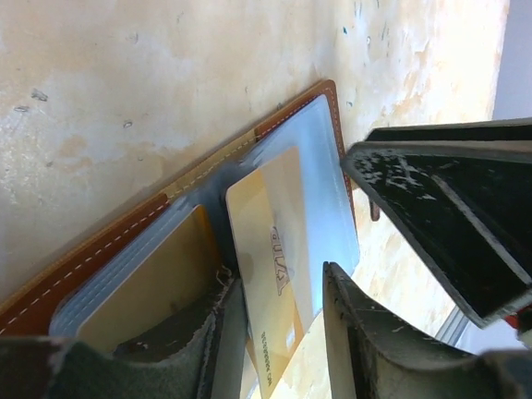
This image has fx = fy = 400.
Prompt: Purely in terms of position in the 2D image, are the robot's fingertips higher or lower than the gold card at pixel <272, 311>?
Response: higher

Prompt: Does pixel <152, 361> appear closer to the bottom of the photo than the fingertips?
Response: yes

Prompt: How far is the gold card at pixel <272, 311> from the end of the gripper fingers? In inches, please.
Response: 0.7 inches

